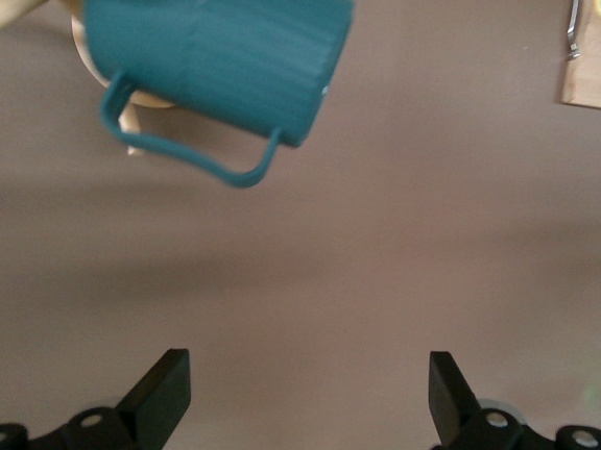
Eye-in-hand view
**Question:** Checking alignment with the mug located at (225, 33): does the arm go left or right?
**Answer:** left

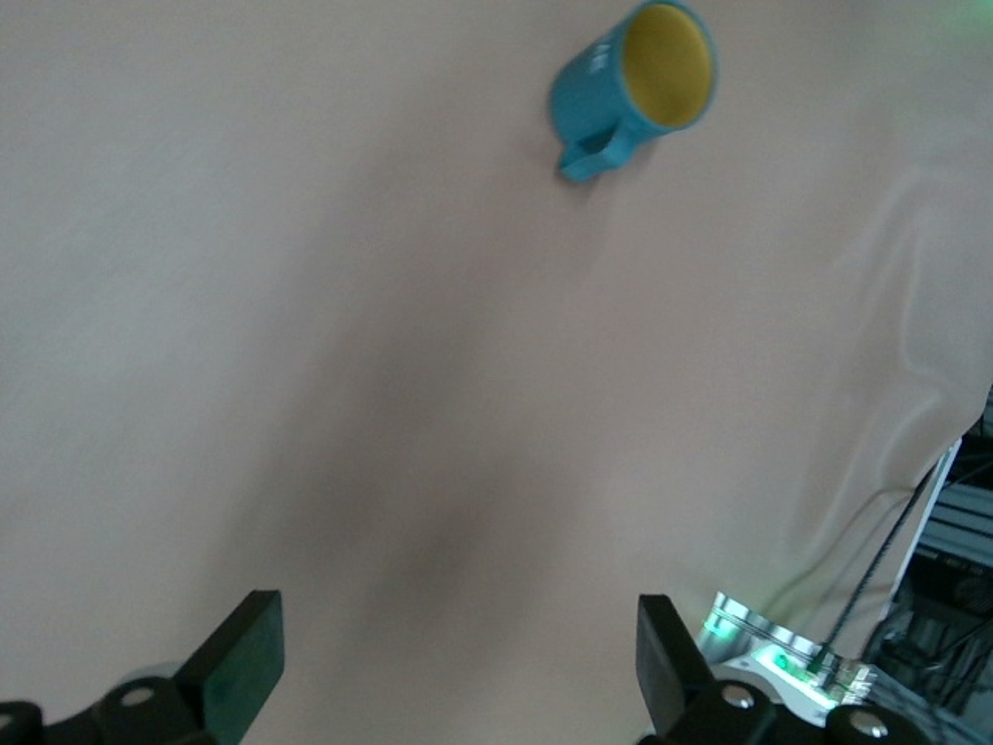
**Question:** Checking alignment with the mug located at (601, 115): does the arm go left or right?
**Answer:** right

